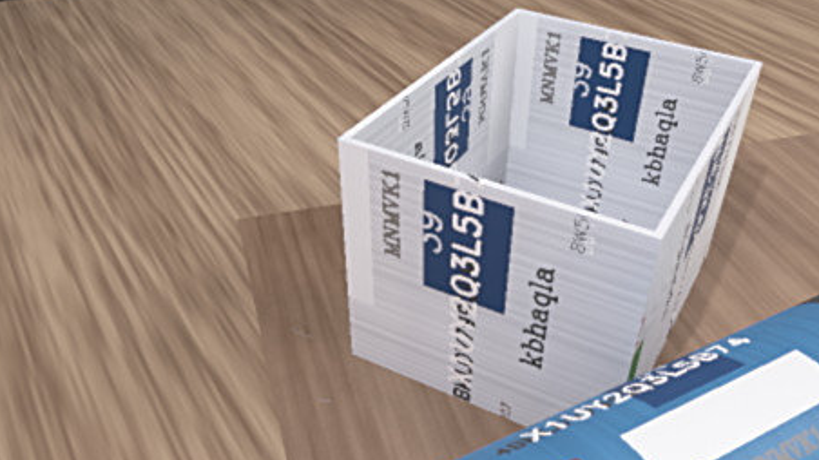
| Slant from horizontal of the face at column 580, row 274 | 90 degrees |
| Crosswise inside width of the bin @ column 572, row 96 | 9 centimeters |
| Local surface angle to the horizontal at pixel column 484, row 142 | 90 degrees |
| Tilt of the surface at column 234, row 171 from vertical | 90 degrees |
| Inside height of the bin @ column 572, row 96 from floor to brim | 8 centimeters |
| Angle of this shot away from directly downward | 55 degrees |
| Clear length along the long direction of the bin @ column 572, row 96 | 12 centimeters |
